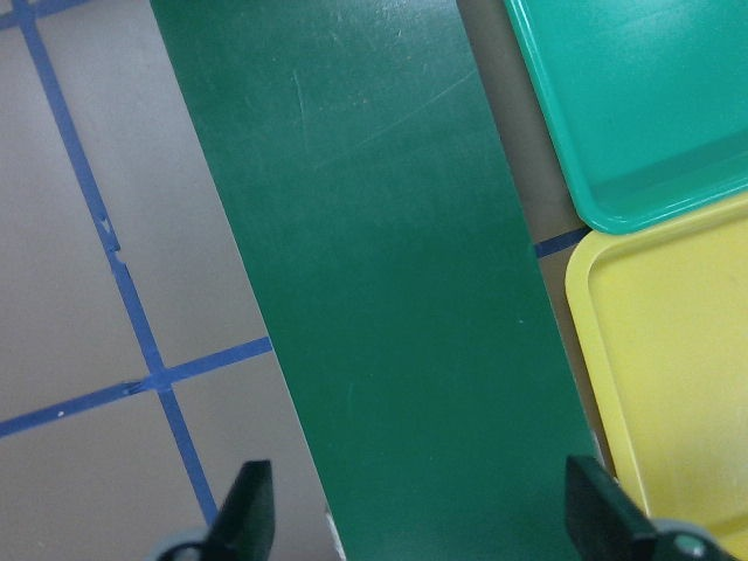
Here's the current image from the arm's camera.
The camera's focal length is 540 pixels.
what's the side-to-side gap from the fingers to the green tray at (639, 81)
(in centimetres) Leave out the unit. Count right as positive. 15.7
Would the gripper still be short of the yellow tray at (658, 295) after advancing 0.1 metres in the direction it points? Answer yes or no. yes
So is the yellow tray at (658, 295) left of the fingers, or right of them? right
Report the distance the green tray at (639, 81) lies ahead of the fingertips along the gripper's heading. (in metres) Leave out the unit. 0.208
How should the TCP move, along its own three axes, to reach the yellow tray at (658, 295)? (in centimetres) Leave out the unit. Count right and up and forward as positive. 17.6, 2.5, 20.7
